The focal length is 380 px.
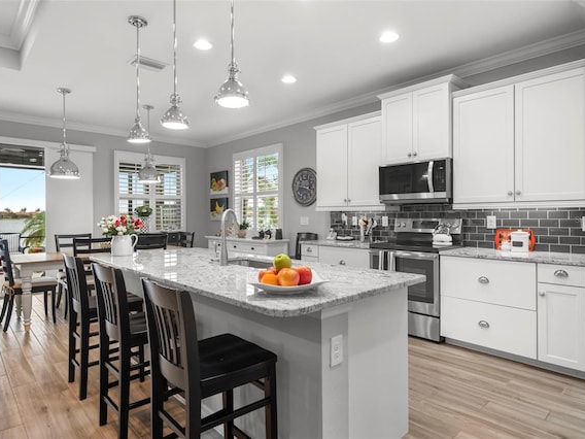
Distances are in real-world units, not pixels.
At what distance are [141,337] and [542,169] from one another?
3255mm

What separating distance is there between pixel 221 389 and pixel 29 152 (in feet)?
22.9

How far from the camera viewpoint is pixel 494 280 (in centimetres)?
315

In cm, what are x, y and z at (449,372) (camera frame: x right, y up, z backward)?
(120, -117, -290)

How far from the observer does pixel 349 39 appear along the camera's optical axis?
325cm

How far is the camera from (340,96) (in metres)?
4.78

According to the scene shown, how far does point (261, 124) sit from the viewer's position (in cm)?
611

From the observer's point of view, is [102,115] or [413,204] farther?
[102,115]

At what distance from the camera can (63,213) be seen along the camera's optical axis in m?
5.81

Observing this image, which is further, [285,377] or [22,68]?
[22,68]

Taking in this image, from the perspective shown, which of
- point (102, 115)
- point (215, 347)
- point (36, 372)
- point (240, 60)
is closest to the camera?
point (215, 347)

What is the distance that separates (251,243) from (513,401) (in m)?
3.82

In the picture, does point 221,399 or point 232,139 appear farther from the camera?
point 232,139

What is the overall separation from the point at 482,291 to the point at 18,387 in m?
3.66

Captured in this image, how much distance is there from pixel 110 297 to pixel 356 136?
330 centimetres

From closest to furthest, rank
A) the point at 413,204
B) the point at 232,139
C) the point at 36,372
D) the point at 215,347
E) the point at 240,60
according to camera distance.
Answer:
the point at 215,347 < the point at 36,372 < the point at 240,60 < the point at 413,204 < the point at 232,139

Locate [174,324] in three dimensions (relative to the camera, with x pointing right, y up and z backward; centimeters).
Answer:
(-48, -42, -151)

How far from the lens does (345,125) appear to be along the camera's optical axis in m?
4.58

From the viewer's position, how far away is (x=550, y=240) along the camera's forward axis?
11.1 feet

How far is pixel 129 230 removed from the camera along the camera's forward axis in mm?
3310

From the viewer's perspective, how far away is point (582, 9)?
282 centimetres

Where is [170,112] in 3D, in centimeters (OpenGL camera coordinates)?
(-84, 73, -256)

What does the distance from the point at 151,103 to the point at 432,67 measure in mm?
3504
